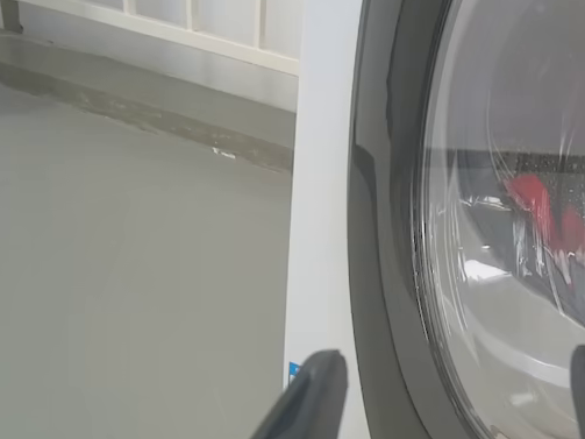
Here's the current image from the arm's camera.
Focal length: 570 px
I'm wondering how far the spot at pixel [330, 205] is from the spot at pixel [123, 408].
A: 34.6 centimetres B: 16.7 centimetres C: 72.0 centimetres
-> A
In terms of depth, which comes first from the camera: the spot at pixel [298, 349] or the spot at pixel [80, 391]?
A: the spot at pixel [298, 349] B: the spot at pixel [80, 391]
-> A
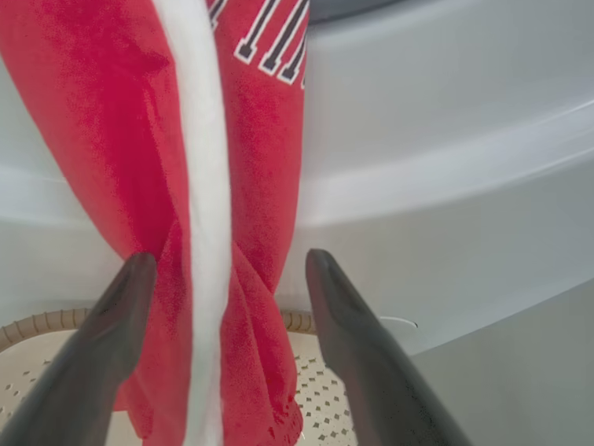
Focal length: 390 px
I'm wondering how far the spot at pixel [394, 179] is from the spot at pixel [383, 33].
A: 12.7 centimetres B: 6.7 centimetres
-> B
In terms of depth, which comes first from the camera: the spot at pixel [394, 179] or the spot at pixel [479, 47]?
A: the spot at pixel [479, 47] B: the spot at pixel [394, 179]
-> A
